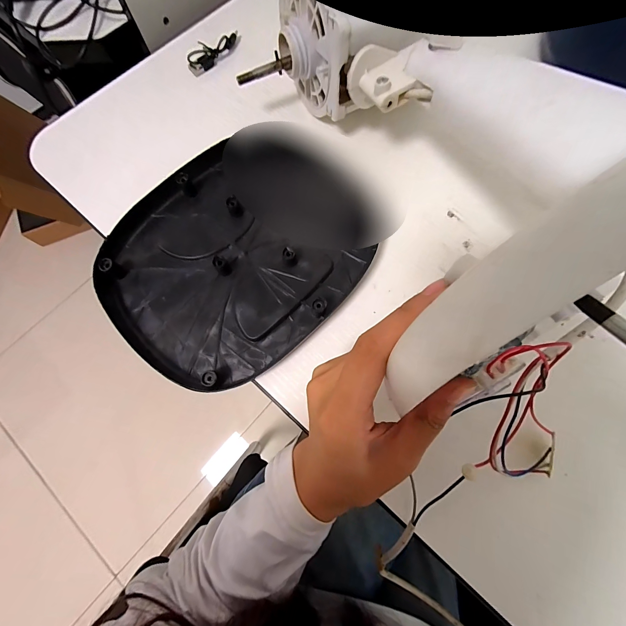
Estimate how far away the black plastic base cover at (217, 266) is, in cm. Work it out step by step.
Opposite edges: (312, 185), (141, 357)
Real span: about 21.0 cm
Span in pixels = sqrt((312 - 141)^2 + (357 - 185)^2) = 243 px
Focal length: about 290 px
Depth = focal length * real span / span in pixels = 290 * 21.0 / 243 = 25.1 cm
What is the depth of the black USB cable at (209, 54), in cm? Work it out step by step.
Opposite edges: (191, 72), (236, 31)
Real span: about 6.8 cm
Span in pixels = sqrt((236 - 191)^2 + (72 - 31)^2) = 61 px
Depth = focal length * real span / span in pixels = 290 * 6.8 / 61 = 32.3 cm
